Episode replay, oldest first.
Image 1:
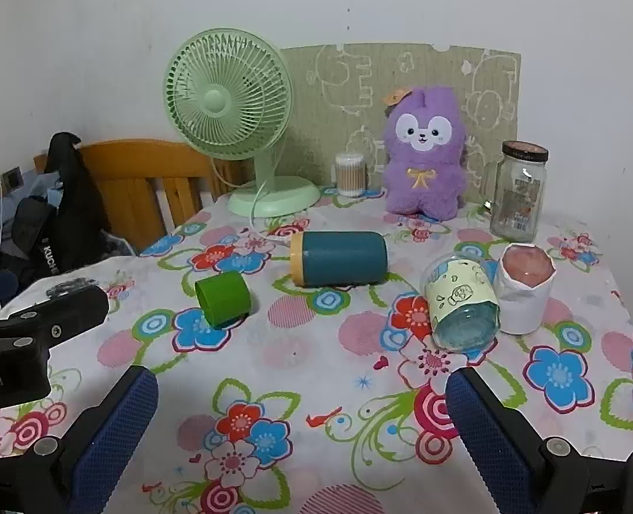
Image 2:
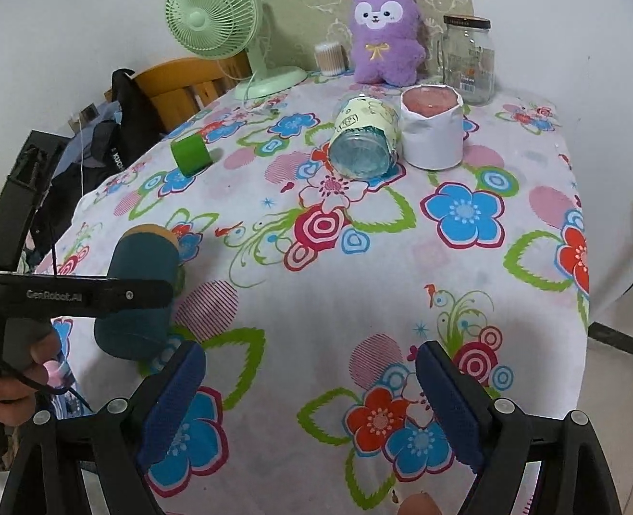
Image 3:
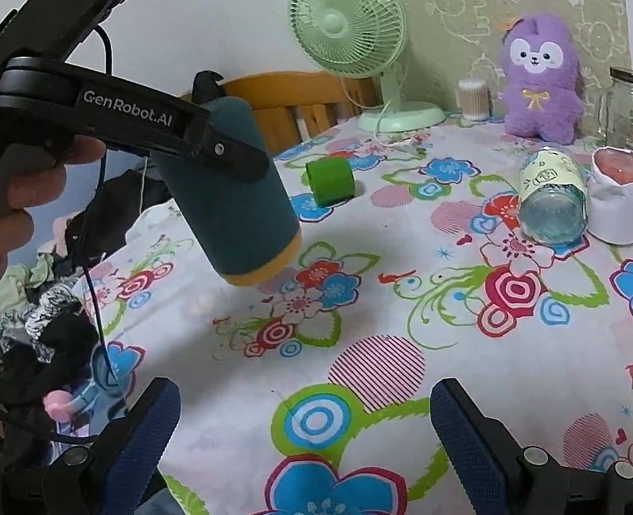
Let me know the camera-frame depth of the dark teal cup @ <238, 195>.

18.5 centimetres

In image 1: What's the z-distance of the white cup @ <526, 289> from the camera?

29.0 centimetres

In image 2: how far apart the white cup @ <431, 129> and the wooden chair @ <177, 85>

93.2 centimetres

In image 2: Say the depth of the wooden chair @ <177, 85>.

79.9 centimetres

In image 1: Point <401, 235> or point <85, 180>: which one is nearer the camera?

point <401, 235>

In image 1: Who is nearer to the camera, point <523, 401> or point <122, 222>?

point <523, 401>

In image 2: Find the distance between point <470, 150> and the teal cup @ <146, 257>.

34.7 centimetres

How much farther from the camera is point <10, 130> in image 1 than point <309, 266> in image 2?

69.9 centimetres

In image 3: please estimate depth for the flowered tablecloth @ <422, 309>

24.3 centimetres

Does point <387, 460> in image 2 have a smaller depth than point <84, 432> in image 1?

no

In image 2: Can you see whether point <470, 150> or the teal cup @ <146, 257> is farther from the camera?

point <470, 150>

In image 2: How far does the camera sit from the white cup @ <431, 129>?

23.9 centimetres

